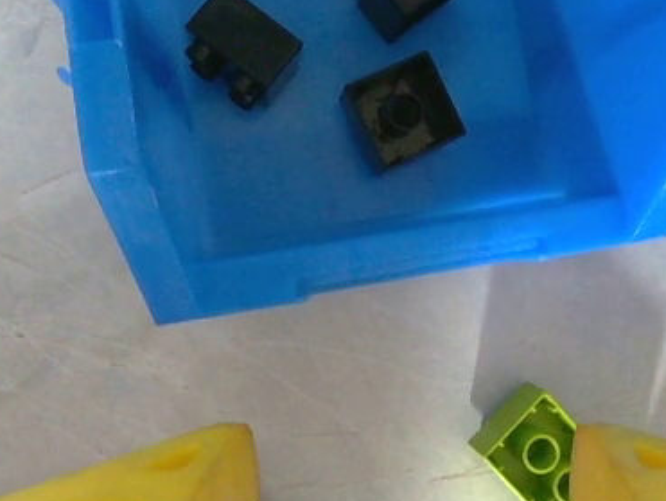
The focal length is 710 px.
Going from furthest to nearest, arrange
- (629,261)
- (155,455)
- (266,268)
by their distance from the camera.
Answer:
(629,261) → (266,268) → (155,455)

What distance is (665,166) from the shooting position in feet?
0.608

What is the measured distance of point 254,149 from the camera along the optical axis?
0.821 ft

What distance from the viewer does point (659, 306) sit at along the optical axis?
0.268 meters

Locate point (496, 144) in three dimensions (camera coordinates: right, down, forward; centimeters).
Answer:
(6.1, -4.0, 25.7)

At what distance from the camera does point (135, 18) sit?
16.4cm

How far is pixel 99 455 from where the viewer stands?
248 millimetres

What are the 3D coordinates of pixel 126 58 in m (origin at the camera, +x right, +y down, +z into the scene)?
(-0.043, -0.040, 0.149)

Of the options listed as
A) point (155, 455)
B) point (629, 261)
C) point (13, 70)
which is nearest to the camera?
point (155, 455)

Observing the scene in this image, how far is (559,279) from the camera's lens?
264 millimetres

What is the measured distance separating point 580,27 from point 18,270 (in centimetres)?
20.1

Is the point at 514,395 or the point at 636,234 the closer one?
the point at 636,234

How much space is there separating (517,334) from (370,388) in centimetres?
5.9

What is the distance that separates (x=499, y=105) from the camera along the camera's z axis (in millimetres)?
258

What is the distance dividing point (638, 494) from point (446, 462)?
0.649ft

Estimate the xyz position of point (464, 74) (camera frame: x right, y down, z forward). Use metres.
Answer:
(0.049, -0.066, 0.257)

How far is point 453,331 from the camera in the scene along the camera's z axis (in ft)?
0.852

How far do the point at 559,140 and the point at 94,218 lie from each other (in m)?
0.164

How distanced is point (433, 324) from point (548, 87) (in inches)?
3.77

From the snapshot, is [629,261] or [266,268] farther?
[629,261]

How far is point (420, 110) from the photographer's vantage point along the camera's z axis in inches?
9.26

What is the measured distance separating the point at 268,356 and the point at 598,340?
0.409ft

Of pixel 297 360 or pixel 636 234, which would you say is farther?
pixel 297 360
